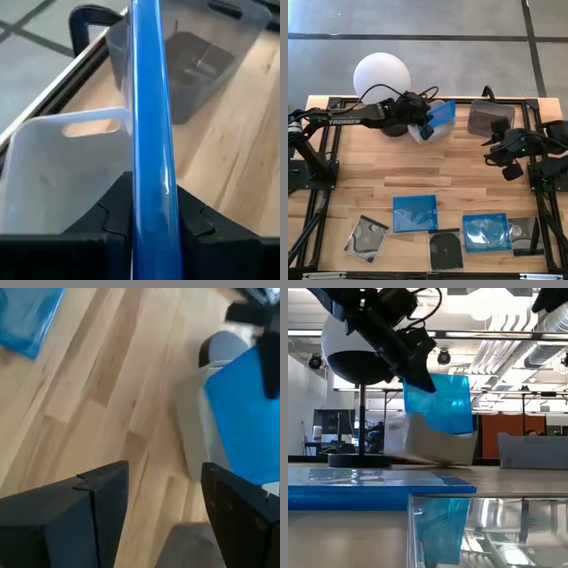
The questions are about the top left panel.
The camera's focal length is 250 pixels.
Left or right of the claw is the grey tub near <200, 66>? right
Left or right of the claw is the white tub near <56, 175>? left
tcp to the grey tub near <200, 66> along the approach axis, how far
Report lengths in centimetres. Just the number. 30.5
Shift the hand to face the blue jewel case near <147, 116>: how much over and up or down? Report lengths in centimetres. Just the number. Count left and up as positive. [0.2, 3.4]
How far is the grey tub near <200, 66> from the tool's pointing line, up or down, in the wrist camera image? Report lengths in centimetres. Just the number. Count up as positive. 3.3
After going 8.9 cm forward, am I still short of the white tub near <56, 175>? Write 1 for yes and 0 for no. 1
